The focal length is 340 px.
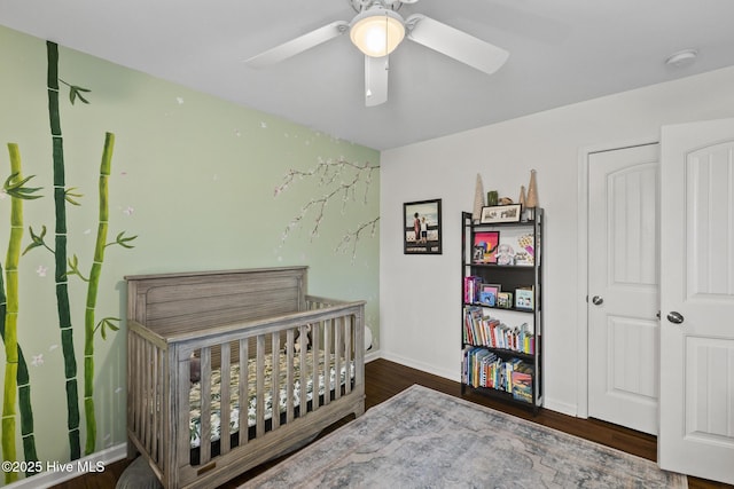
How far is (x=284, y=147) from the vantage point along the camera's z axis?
9.66 feet

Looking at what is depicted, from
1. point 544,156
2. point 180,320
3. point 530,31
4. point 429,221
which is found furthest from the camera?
point 429,221

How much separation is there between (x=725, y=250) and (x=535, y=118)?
1521mm

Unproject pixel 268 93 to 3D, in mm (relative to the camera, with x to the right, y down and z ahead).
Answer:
(-692, -1069, 2436)

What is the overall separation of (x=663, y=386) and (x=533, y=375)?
0.79 m

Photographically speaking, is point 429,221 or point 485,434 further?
point 429,221

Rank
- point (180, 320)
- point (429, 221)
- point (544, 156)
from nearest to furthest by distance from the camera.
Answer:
point (180, 320) < point (544, 156) < point (429, 221)

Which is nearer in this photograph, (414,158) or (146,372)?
(146,372)

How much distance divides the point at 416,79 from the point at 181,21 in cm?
134

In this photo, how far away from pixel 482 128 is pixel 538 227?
1.04 meters

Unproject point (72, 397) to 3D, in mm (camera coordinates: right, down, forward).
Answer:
(-1642, 858, 1925)

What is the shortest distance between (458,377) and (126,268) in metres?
2.81

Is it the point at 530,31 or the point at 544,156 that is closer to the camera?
the point at 530,31

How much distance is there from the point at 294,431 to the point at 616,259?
2.45 metres

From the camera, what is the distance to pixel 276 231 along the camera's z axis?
290cm

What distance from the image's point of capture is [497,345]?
9.23 ft

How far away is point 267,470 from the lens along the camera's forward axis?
1.94 meters

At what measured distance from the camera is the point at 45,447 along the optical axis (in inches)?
72.6

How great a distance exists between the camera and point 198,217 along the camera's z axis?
7.96 ft

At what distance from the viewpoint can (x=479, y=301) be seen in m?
2.91

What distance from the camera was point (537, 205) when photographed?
2.74m

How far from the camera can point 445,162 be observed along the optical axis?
3344mm

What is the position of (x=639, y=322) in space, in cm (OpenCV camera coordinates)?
(185, 53, 234)
